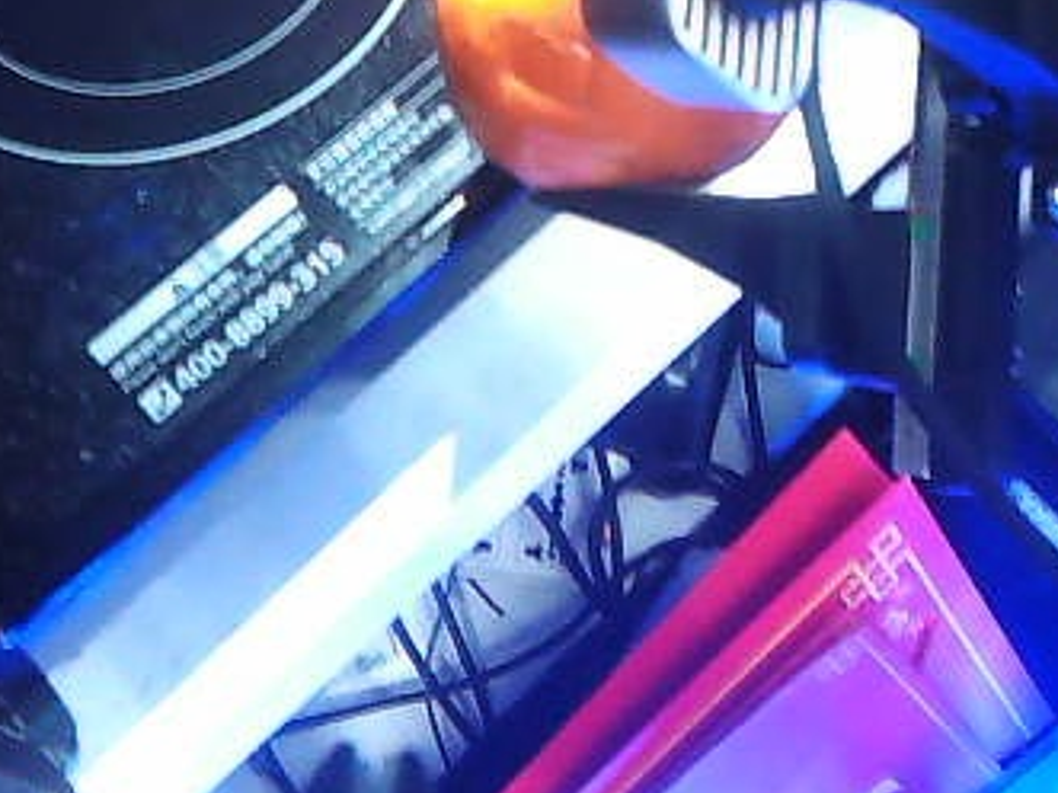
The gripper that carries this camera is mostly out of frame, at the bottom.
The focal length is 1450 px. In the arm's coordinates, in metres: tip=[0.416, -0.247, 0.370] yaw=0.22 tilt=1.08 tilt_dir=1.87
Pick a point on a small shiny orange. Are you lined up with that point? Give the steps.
Small shiny orange: pixel (548, 107)
Going straight down, the gripper lands: below the picture
Error right in the picture ≈ -0.003 m
Error up in the picture ≈ 0.136 m
Picture right, in the arm's axes = (cos(yaw), sin(yaw)) = (cos(0.22), sin(0.22)) = (0.976, 0.218)
Picture up, in the arm's axes = (-sin(yaw), cos(yaw)) = (-0.218, 0.976)
Move = error right × picture right + error up × picture up = -0.003 × (0.976, 0.218) + 0.136 × (-0.218, 0.976) = (-0.033, 0.132) m
New position = tip + move = (0.416, -0.247) + (-0.033, 0.132) = (0.383, -0.115) m
Distance to move = √((-0.033)² + 0.132²) = 0.136 m
Lined up (within 0.02 m)? 0.136 ≥ 0.02, so no
